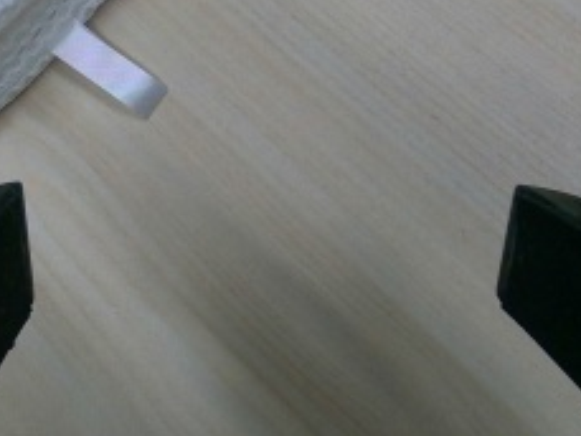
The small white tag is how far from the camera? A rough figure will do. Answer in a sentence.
The depth of the small white tag is 6 in.
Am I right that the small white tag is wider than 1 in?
no
